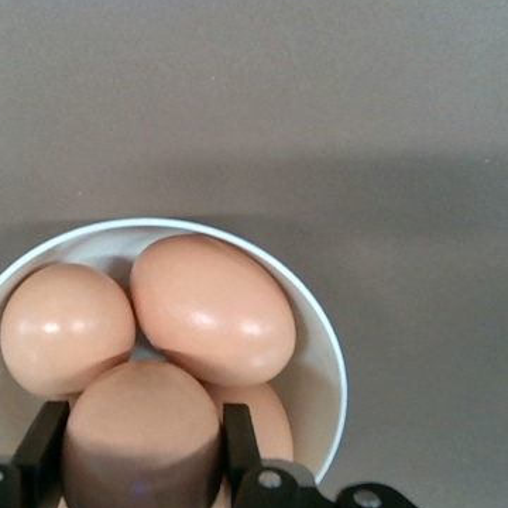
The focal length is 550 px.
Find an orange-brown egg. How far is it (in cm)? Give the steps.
Pixel: (141, 452)
Opposite edges: (62, 459), (219, 459)
Apparent span = 219 - 62 = 157 px
Real span ≈ 3.8 cm
Distance = focal length × real span / apparent span = 550 × 3.8 / 157 = 13.3 cm
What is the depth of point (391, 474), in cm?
22.3
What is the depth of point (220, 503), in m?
0.14
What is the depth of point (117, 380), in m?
0.14
